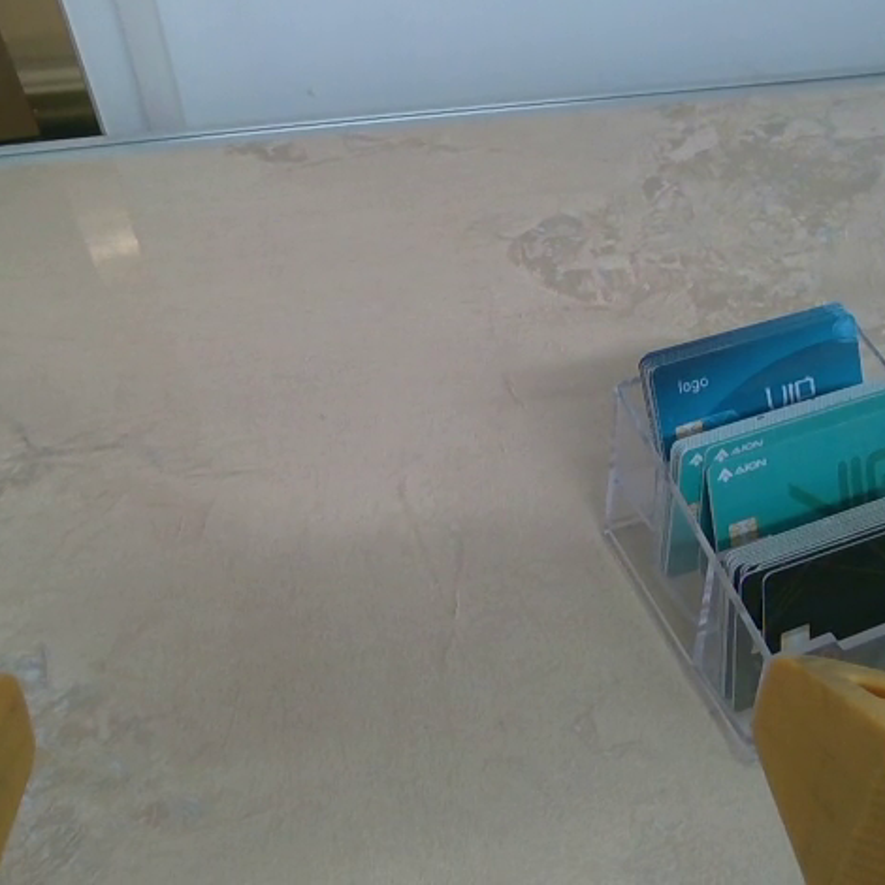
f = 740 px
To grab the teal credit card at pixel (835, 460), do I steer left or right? right
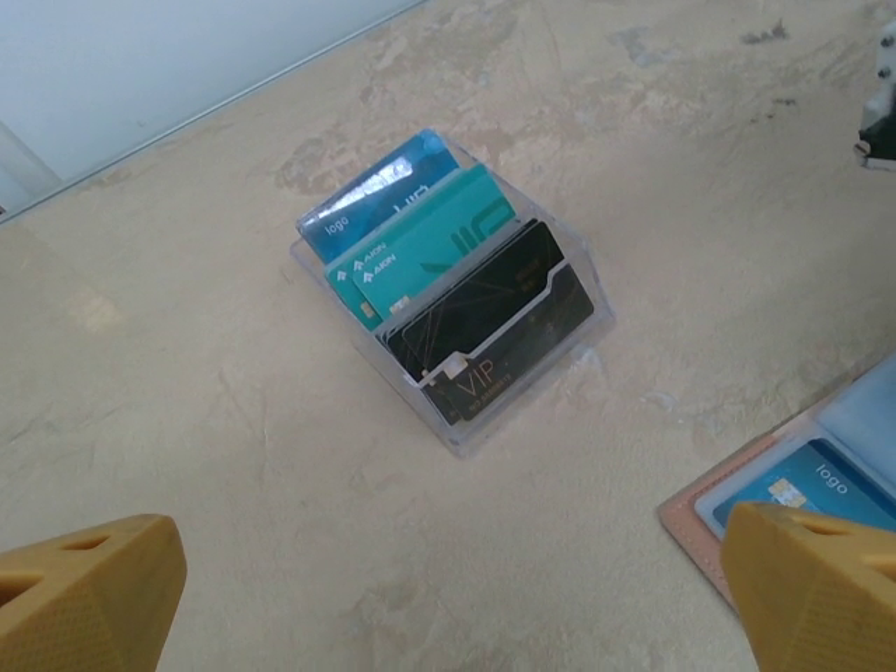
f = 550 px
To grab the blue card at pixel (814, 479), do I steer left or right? right
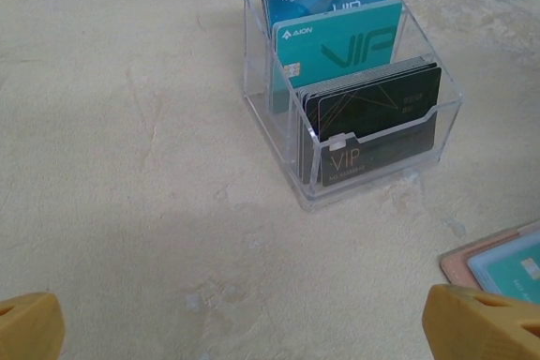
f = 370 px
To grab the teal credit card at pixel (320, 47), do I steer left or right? right
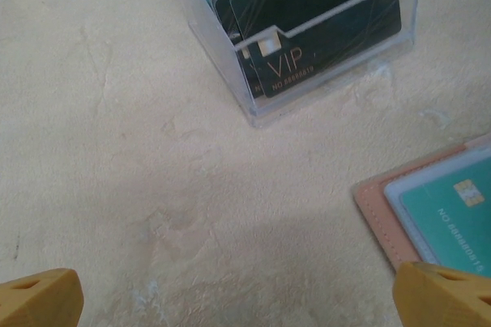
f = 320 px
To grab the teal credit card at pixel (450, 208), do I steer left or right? right
